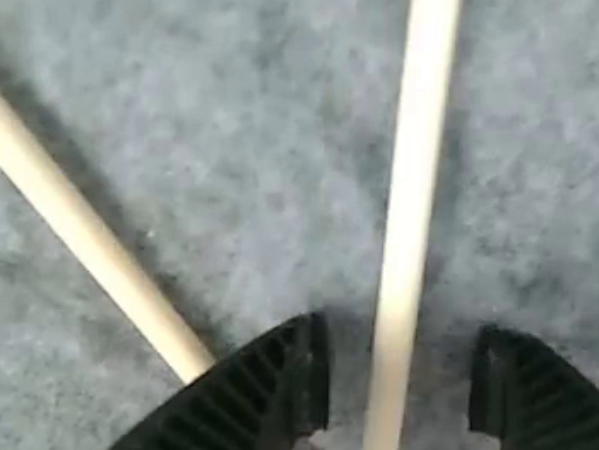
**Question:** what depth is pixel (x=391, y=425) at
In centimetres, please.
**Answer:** 11.7 cm.

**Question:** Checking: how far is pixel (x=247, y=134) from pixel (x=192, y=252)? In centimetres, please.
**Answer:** Looks like 2.0 cm.

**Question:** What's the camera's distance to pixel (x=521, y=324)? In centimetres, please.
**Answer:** 11.3 cm from the camera.

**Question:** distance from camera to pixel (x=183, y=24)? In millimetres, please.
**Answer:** 100 mm, roughly.

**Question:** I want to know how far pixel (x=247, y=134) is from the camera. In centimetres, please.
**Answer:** 10.5 cm from the camera.

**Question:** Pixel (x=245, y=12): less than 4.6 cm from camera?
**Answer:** nope

